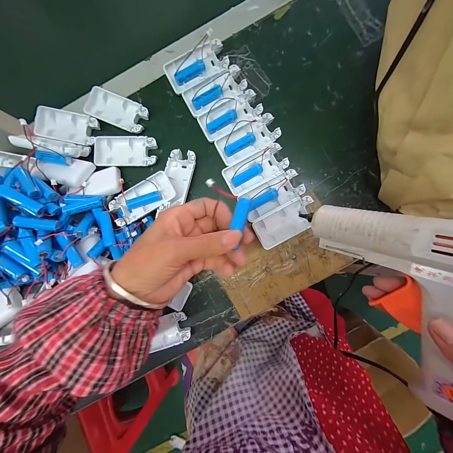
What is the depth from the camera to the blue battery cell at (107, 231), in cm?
27.1
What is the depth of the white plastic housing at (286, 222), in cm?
28.6
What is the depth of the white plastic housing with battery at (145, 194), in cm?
28.0
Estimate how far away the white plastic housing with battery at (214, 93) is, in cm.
29.3
